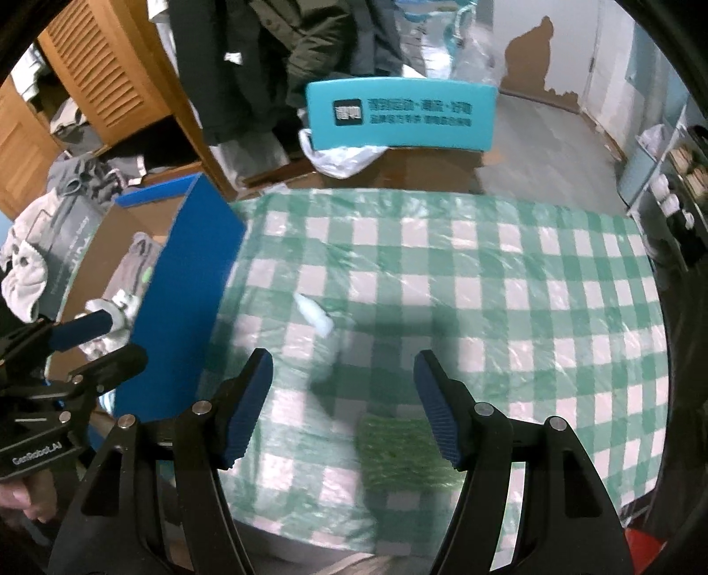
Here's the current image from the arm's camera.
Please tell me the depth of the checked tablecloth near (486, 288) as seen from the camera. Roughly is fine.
It's roughly 27 cm from the lens.
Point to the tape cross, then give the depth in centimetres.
I can't answer that: there isn't a tape cross in the photo.
